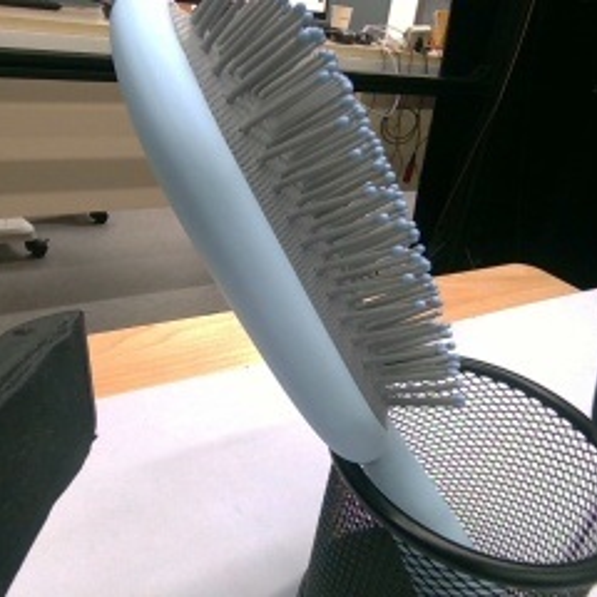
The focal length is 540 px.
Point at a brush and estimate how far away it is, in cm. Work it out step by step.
Location: (262, 145)
Edge pixels: (232, 304), (403, 218)
Span in the image = √((403 − 232)² + (304 − 218)²) = 191 px
Actual span ≈ 3.7 cm
Depth = focal length × actual span ÷ span in the image = 540 × 3.7 ÷ 191 = 10.5 cm
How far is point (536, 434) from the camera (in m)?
0.181
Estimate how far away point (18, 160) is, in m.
1.176
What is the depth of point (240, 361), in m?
0.371
